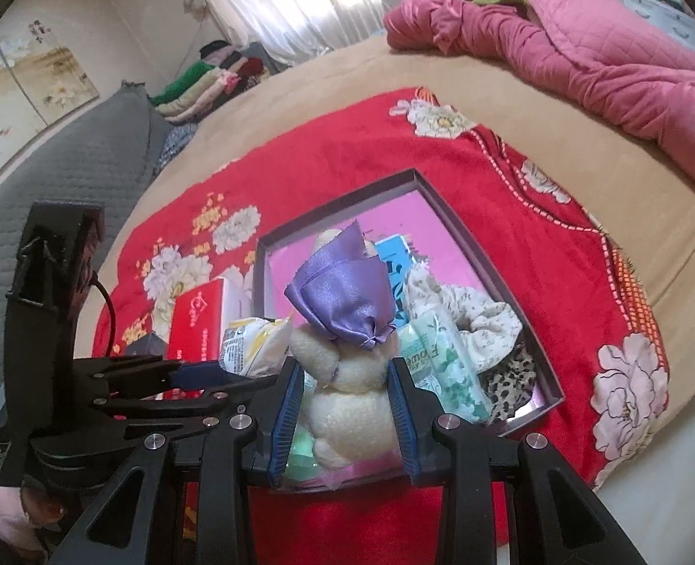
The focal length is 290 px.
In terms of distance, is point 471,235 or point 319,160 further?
point 319,160

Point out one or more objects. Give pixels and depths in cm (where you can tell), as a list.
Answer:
- bed (344, 71): 88.8 cm
- cream plush toy (349, 392): 11.1 cm
- pink quilt (593, 57)

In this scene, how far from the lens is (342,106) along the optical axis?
64.4cm

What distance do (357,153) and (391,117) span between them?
112mm

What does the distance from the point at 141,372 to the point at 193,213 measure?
543 mm

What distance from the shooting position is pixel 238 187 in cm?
56.1

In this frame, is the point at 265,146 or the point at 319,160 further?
the point at 265,146

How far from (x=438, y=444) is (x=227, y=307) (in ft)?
0.766

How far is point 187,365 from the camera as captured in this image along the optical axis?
162mm

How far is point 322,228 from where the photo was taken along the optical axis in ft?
1.206

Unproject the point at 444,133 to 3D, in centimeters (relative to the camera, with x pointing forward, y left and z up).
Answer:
(40.3, -15.1, 23.4)

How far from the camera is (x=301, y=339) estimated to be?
115mm

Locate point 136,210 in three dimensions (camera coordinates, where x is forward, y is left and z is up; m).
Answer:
(0.933, 0.842, 0.292)

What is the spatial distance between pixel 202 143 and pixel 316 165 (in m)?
0.862

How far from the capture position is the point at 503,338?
174 mm

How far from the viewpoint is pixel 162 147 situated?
1301mm

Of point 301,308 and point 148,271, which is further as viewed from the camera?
point 148,271

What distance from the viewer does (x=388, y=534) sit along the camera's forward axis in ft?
0.526
